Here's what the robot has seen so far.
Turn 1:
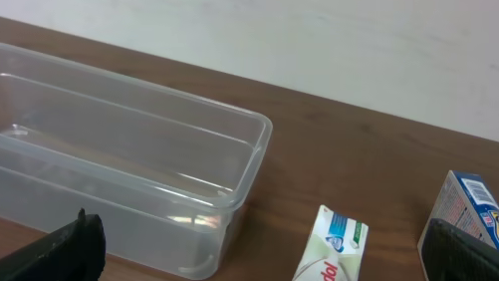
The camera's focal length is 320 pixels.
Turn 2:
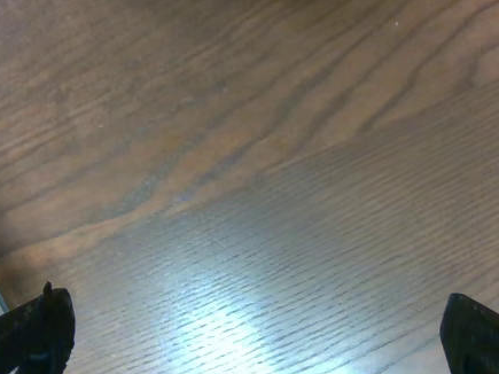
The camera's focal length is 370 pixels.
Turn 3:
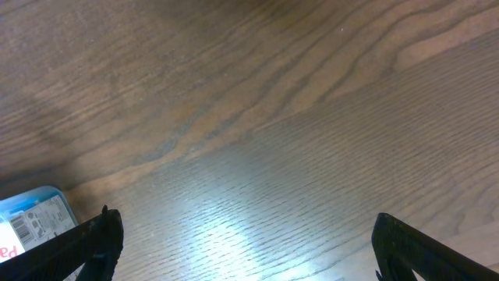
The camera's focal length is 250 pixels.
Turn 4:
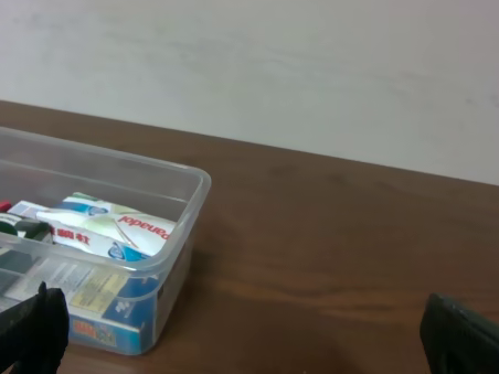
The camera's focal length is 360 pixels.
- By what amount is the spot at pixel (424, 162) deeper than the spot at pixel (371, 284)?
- about 0.239m
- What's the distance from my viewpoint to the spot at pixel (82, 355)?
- about 0.253m
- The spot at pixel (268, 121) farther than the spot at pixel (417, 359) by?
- about 0.303m
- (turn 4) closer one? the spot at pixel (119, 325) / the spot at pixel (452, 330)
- the spot at pixel (452, 330)
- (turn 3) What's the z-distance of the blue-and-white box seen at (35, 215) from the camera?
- about 0.222m
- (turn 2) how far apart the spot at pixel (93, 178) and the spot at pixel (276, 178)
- about 0.124m
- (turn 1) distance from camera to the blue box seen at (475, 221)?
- about 0.235m
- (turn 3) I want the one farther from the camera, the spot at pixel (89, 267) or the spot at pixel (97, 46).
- the spot at pixel (97, 46)
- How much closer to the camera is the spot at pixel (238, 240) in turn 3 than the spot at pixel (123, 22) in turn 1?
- 0.347m
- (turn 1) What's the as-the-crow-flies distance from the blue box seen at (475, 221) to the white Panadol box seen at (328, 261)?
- about 0.115m
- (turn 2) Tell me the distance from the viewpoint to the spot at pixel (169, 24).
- about 0.238m
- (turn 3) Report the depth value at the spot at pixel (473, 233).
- about 0.258m
